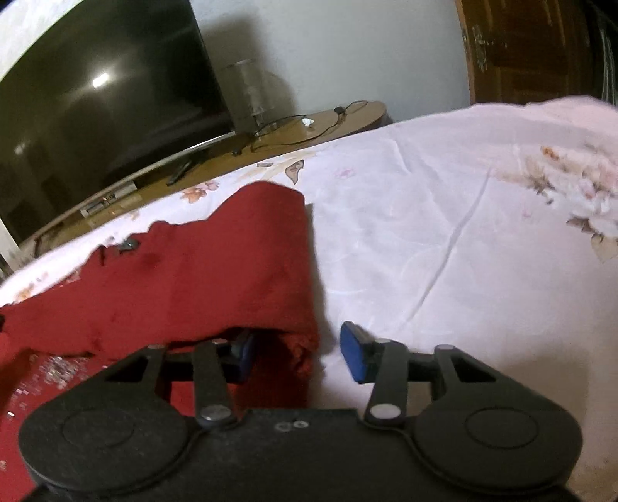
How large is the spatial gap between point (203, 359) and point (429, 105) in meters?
1.245

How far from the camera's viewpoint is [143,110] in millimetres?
659

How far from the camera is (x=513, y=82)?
2.528ft

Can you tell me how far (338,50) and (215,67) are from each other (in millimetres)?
440

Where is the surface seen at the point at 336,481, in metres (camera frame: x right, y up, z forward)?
(0.006, -0.037, 0.038)

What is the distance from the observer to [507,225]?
0.585 feet

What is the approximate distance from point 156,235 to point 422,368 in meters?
0.283

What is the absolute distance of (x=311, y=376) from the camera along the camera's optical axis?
0.412ft

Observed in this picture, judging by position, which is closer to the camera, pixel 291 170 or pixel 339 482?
pixel 339 482

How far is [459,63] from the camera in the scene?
2.774 feet

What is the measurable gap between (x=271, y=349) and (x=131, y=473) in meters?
0.100

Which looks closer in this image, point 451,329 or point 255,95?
point 451,329

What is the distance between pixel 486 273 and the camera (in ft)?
0.504

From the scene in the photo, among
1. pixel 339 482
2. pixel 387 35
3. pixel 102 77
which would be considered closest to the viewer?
pixel 339 482

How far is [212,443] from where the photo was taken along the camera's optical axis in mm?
46

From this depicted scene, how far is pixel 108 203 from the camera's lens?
0.822m

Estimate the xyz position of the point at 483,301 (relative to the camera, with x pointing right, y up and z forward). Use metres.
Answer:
(0.103, -0.022, 0.140)
